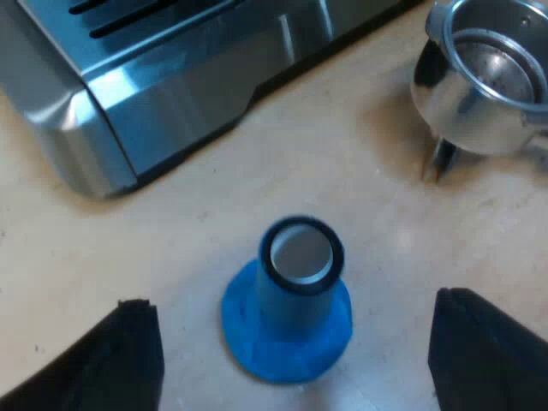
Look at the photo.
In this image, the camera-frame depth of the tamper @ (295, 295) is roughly 5.6 inches.
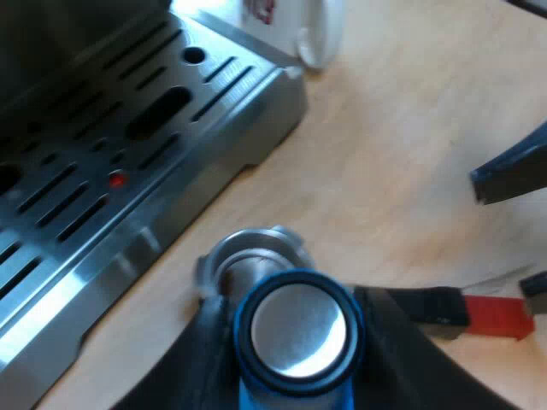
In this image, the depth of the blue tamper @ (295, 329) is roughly 3.8 inches.
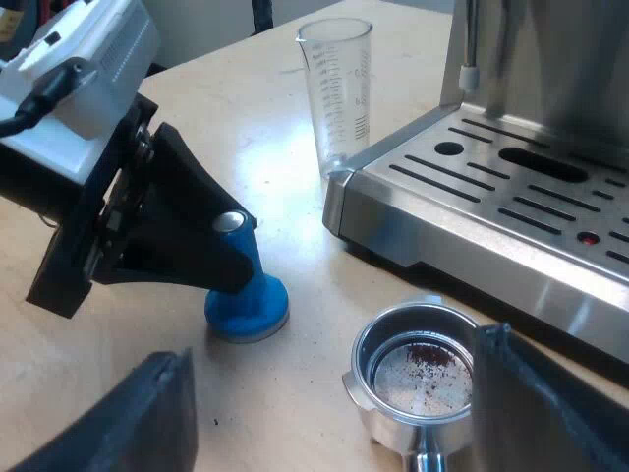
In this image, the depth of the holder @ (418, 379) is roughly 10.3 inches.
